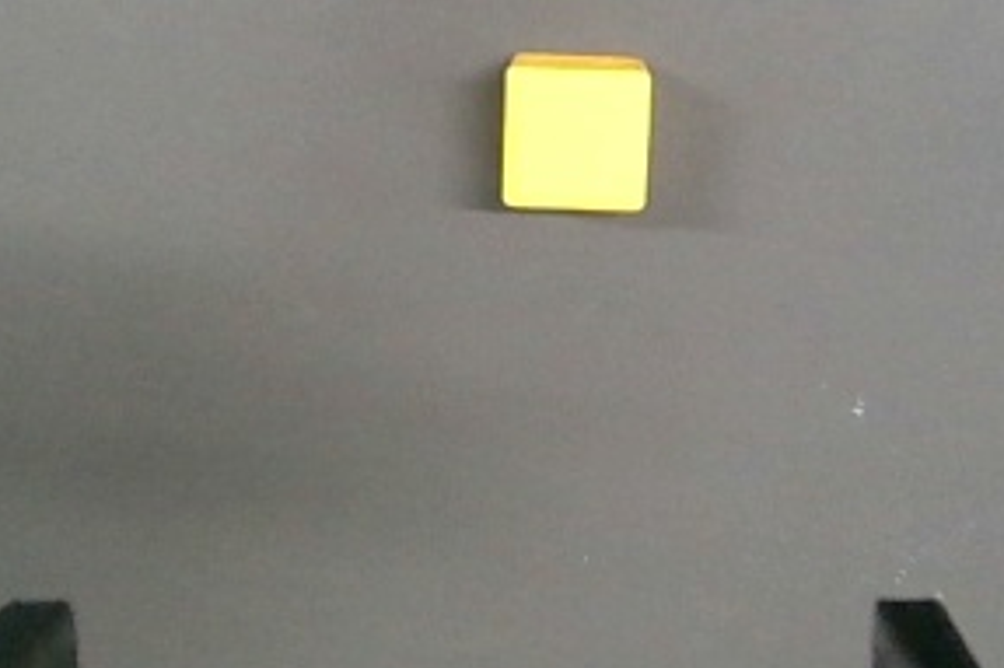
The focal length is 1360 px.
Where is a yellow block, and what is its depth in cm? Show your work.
Position in the image: (578, 110)
Edge pixels: (574, 207), (580, 57)
Apparent span = √((580 − 574)² + (207 − 57)²) = 150 px
Actual span ≈ 5.2 cm
Depth = focal length × actual span ÷ apparent span = 1360 × 5.2 ÷ 150 = 47.1 cm
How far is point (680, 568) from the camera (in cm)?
55.7
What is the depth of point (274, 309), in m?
0.541
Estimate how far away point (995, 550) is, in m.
0.554
